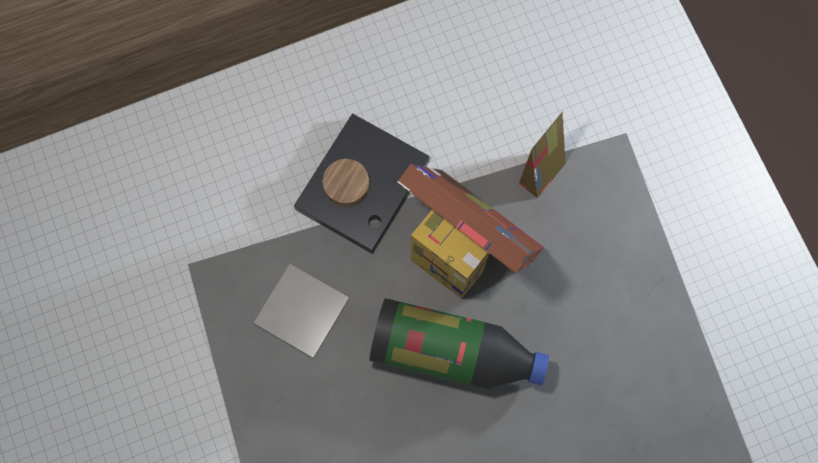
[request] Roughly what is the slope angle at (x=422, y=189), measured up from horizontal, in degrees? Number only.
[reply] 19
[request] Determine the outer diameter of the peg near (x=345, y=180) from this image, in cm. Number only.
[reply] 4.6
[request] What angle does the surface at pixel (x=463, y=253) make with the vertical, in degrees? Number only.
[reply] 90
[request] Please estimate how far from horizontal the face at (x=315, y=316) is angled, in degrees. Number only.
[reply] 0
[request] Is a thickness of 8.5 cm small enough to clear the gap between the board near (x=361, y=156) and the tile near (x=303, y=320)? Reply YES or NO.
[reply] NO
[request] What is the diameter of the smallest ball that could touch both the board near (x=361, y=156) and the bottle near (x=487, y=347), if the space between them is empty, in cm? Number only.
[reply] 5.4
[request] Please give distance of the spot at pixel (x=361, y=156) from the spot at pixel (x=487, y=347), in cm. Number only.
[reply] 23.9
